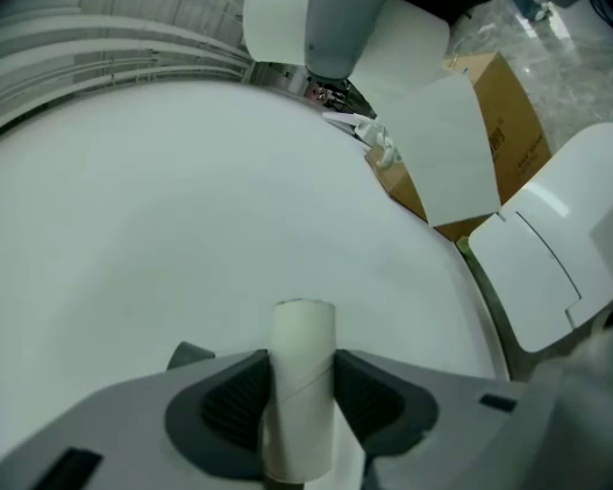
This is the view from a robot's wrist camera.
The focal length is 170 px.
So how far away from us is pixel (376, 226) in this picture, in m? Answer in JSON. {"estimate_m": 0.499}
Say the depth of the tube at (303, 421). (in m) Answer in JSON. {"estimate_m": 0.086}
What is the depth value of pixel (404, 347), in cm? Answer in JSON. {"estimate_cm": 25.4}
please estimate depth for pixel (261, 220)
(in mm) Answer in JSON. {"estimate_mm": 306}
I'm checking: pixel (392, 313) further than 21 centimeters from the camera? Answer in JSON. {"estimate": true}
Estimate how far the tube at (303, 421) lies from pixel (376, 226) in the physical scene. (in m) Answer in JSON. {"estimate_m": 0.495}
